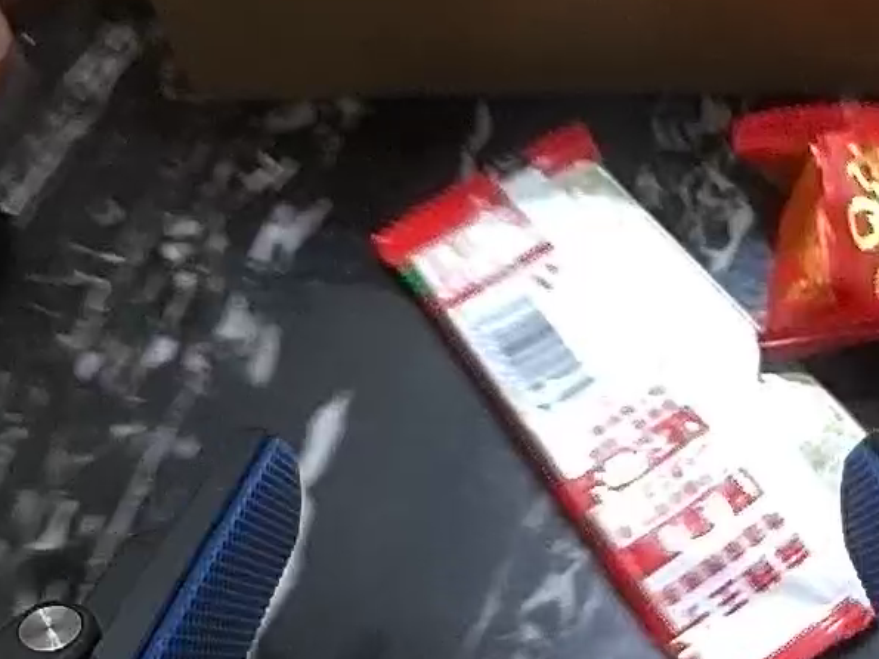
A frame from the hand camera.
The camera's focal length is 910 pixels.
If a robot asked for the leftmost of the long red-and-white snack packet located at (650, 429) and the small red snack pouch located at (872, 222) picked the long red-and-white snack packet located at (650, 429), did it make a mistake?
Answer:
no
To spot the small red snack pouch located at (872, 222) near the end of an edge-to-edge sweep of the photo, should the sweep begin at the right or left edge?
Answer:
left
Scanning this photo from top to bottom, which do you reach first, the long red-and-white snack packet located at (650, 429) or the small red snack pouch located at (872, 222)?
Answer:
the small red snack pouch
Where should a text box go to avoid covering the long red-and-white snack packet located at (650, 429), right or left?
Answer:
left
